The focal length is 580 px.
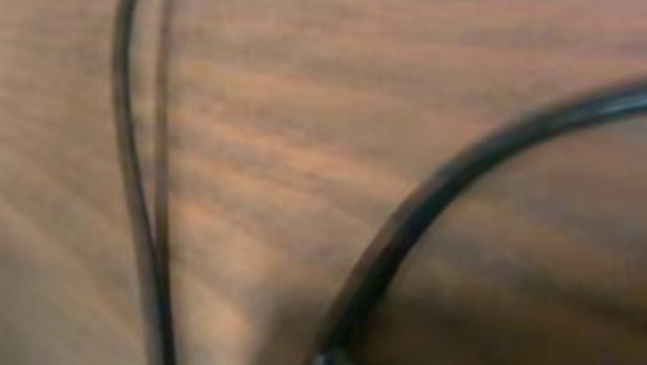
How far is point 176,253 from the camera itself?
127 mm

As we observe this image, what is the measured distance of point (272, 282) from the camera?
0.110 meters

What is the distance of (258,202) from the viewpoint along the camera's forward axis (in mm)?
118

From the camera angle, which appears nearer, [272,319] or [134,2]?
[272,319]

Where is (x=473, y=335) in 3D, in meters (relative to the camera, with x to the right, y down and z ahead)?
(0.022, 0.023, 0.089)

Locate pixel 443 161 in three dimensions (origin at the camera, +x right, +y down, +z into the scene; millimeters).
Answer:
(19, -3, 98)

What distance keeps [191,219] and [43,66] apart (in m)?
0.098

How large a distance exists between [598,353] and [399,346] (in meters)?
0.027

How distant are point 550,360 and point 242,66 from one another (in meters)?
0.084

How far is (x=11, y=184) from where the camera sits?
0.178 m

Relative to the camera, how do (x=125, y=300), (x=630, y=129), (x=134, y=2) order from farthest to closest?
(x=134, y=2) → (x=125, y=300) → (x=630, y=129)

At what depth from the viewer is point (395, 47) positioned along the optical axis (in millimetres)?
110

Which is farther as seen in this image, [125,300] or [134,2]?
[134,2]

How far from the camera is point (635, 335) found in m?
0.079

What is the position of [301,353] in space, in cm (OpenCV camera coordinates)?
(-0.4, 3.1, 10.3)

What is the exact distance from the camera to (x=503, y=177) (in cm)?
9.3

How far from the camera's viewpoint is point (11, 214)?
173 millimetres

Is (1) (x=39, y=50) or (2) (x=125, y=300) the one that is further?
(1) (x=39, y=50)

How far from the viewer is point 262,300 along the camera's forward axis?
11.1 cm

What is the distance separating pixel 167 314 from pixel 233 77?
55 millimetres

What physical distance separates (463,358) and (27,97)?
0.543ft

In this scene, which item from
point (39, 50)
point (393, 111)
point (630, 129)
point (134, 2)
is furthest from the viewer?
point (39, 50)

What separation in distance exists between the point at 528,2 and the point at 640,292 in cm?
4.6
